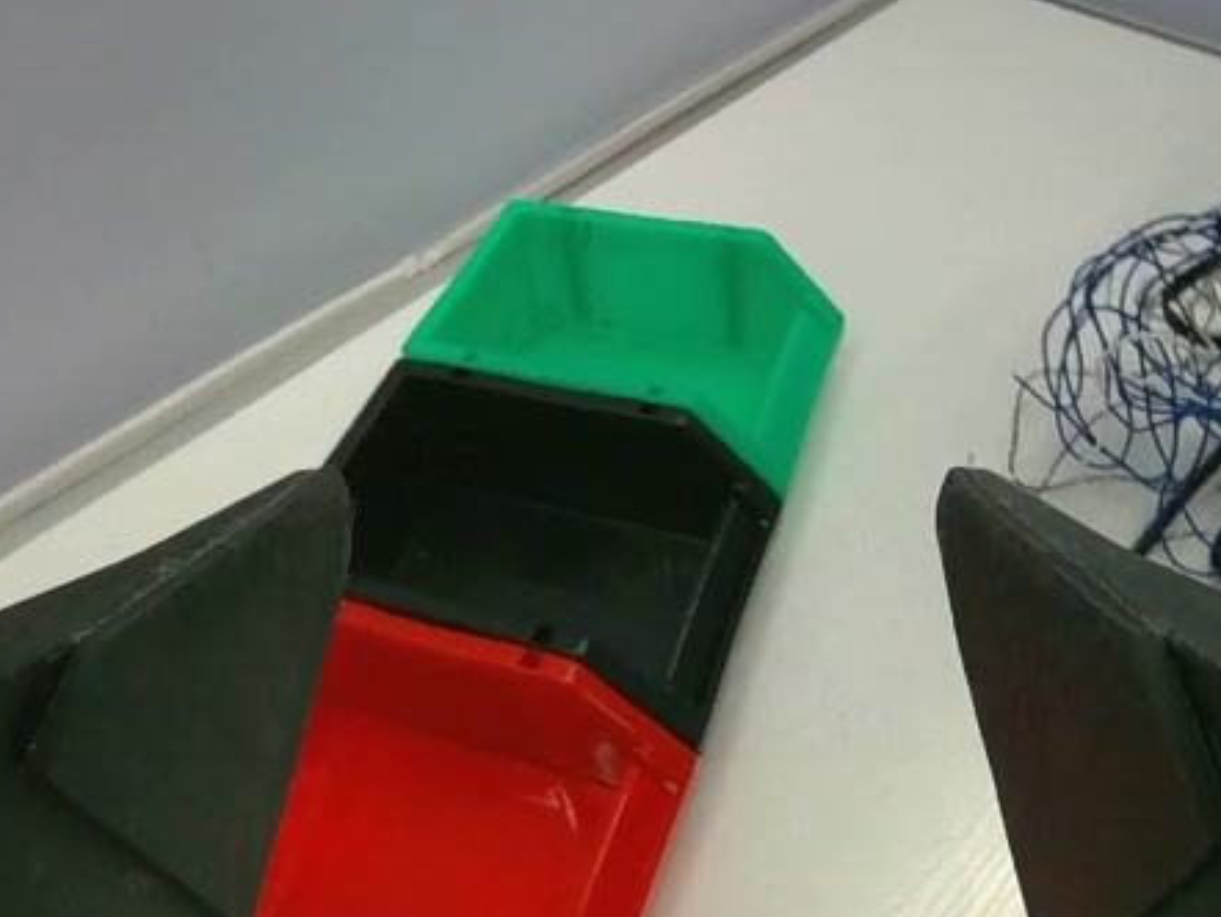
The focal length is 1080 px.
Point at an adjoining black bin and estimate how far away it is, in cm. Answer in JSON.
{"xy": [562, 520], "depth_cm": 50.7}
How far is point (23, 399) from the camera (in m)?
0.548
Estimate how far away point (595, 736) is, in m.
0.386
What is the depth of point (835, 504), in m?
0.504
